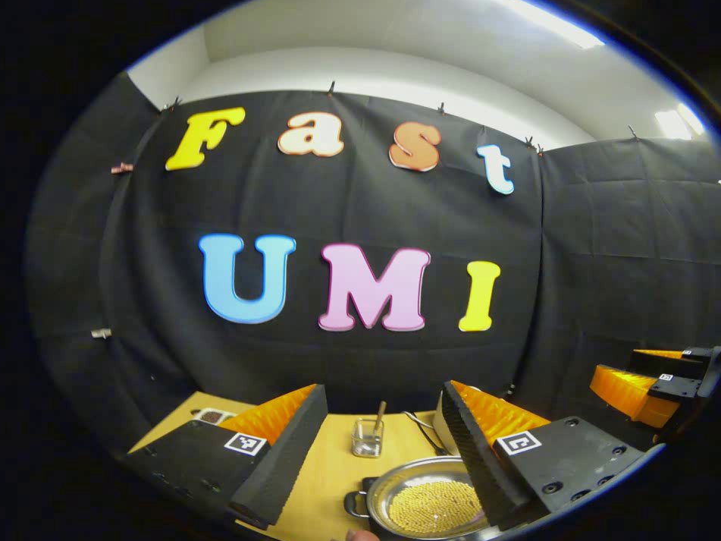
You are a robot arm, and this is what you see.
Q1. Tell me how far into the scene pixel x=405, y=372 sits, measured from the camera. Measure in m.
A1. The z-distance from the camera to pixel x=405, y=372 is 0.755 m.

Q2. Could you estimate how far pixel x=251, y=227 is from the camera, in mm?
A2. Pixel x=251, y=227 has a depth from the camera of 712 mm.

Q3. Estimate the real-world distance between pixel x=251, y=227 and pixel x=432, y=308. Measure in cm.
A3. Pixel x=251, y=227 and pixel x=432, y=308 sit about 66.8 cm from each other.

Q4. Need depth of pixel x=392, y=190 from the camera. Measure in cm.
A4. The distance from the camera to pixel x=392, y=190 is 78.9 cm.

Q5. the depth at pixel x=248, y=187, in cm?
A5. Looking through the camera, pixel x=248, y=187 is about 71.6 cm away.

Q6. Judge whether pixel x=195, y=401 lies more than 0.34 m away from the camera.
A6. yep

